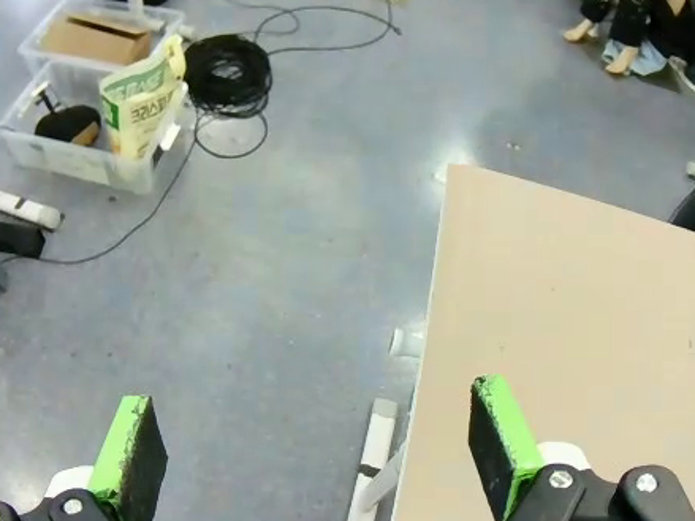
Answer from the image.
Prompt: I want to know how far the spot at pixel [480, 247] is from the camera. I need it in metres.
Response: 0.60 meters

Prompt: Using depth, how far is the spot at pixel [480, 247] from the spot at pixel [407, 195] (metres)?
Response: 1.23 meters

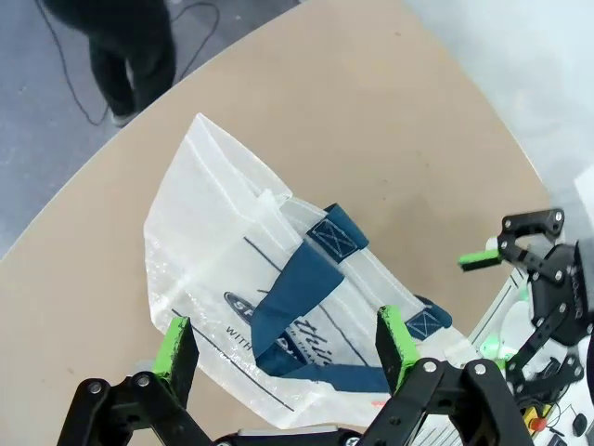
Prompt: I want to know how far the spot at pixel [441, 292] is from the camera. I need it in metres.
Response: 0.50 meters

Prompt: Using depth, how far is the spot at pixel [227, 386] from the spot at pixel [165, 257] (metres)?
Response: 0.19 meters

